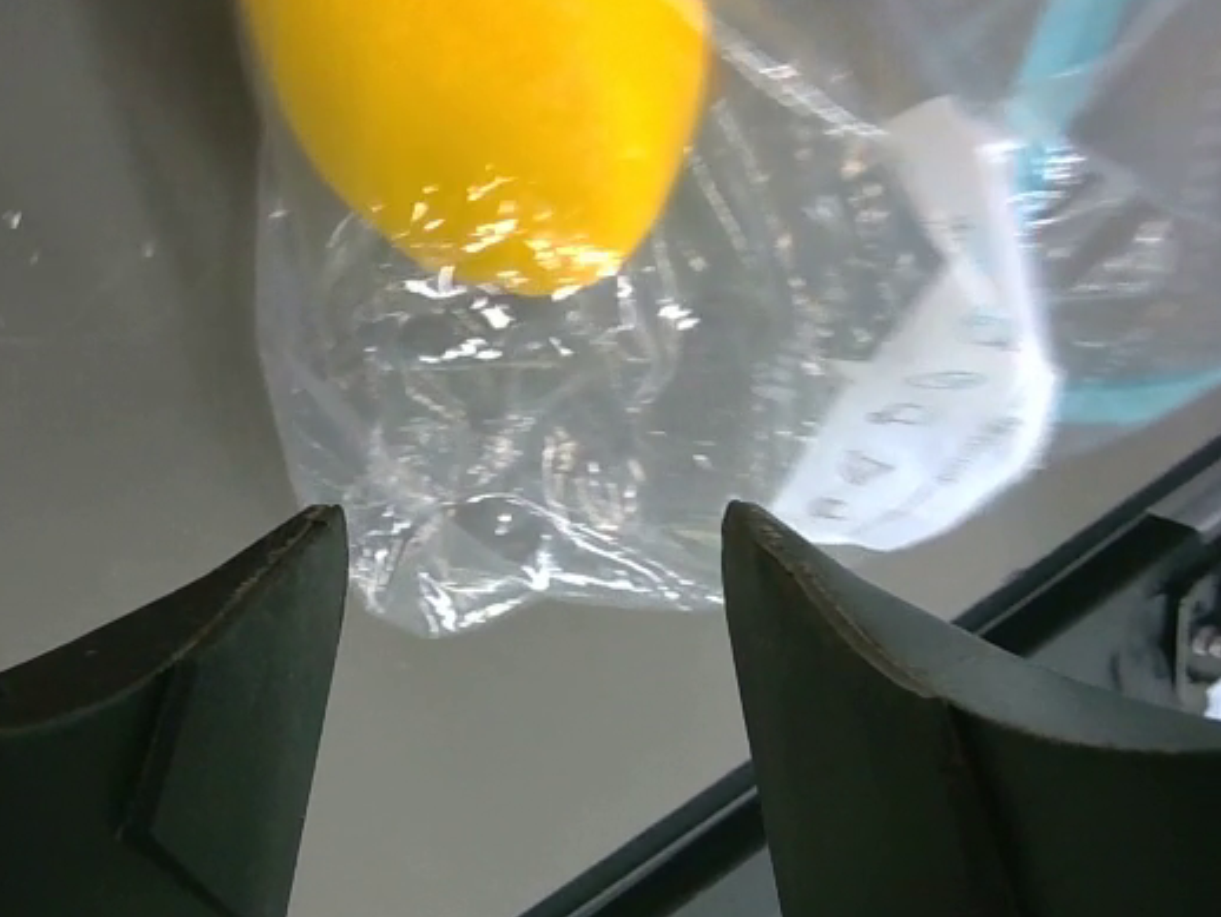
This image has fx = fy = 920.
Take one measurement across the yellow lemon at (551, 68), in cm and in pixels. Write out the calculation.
Physical size ≈ 6.5 cm
Edge pixels: (265, 68), (708, 68)
Size in pixels = 708 − 265 = 443 px
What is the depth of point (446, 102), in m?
0.12
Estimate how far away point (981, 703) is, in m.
0.08
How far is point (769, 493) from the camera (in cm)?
23.8
